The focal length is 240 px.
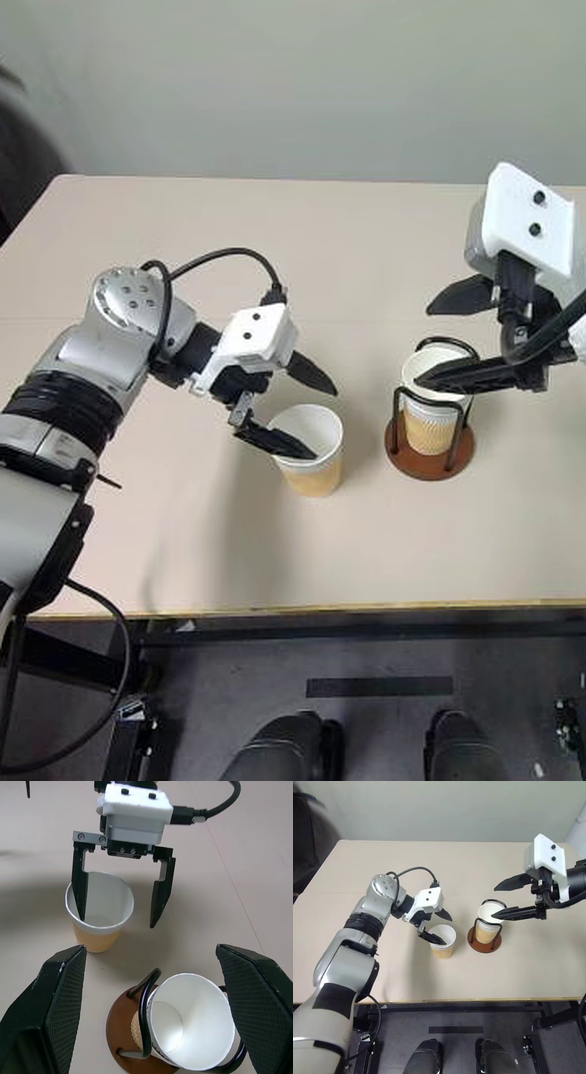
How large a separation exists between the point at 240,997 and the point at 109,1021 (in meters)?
0.226

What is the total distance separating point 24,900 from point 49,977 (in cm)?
29.5

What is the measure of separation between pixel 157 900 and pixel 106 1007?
0.147 meters

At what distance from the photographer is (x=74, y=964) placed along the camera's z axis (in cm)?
8.2

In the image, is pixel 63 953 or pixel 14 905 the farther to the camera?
pixel 14 905

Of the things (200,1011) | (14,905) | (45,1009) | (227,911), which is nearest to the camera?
(45,1009)

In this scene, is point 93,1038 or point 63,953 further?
point 93,1038

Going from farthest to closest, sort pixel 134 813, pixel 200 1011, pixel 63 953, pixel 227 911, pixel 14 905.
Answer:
1. pixel 227 911
2. pixel 14 905
3. pixel 200 1011
4. pixel 134 813
5. pixel 63 953

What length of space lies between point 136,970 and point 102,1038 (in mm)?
95

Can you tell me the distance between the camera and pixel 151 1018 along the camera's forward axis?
7.56 inches

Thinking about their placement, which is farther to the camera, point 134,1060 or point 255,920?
point 255,920

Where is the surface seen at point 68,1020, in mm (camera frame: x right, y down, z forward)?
(-24, 29, 73)

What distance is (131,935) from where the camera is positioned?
1.126 ft

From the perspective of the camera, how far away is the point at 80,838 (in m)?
0.206

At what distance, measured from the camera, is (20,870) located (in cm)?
34.2

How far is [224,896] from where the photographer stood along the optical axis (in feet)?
1.426

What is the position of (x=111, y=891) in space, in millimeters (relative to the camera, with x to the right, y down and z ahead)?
(-41, -42, 281)

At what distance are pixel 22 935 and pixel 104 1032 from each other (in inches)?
6.30

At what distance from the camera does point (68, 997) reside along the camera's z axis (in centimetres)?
7.4

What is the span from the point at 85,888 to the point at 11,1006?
0.187 metres

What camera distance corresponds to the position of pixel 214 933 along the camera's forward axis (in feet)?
1.281

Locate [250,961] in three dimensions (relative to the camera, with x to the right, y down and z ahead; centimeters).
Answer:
(3.4, 1.1, 8.2)

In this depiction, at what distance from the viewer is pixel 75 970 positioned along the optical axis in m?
0.084
